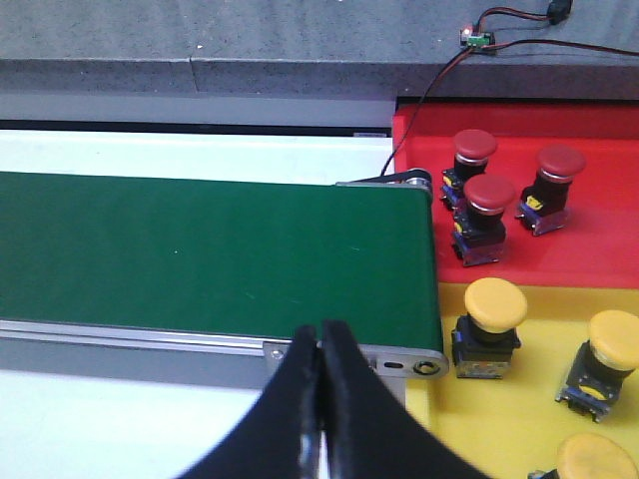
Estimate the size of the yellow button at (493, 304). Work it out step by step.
Real size ≈ 3.6 cm
Edge pixels: (465, 304), (526, 304)
Apparent size = 526 - 465 = 61 px
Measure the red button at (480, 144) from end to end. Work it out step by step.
Real size ≈ 3.5 cm
Edge pixels: (454, 144), (496, 144)
Apparent size = 496 - 454 = 42 px
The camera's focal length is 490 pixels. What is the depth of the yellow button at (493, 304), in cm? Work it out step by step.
Depth = focal length · real size / apparent size = 490 · 3.6 / 61 = 28.9 cm
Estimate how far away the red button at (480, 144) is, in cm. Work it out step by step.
Depth = focal length · real size / apparent size = 490 · 3.5 / 42 = 40.8 cm
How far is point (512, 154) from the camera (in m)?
0.531
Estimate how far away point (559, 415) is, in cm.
33.1
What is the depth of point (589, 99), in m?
0.521
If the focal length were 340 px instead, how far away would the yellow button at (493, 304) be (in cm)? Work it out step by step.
Depth = focal length · real size / apparent size = 340 · 3.6 / 61 = 20.1 cm
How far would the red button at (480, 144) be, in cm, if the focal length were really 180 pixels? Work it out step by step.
Depth = focal length · real size / apparent size = 180 · 3.5 / 42 = 15.0 cm
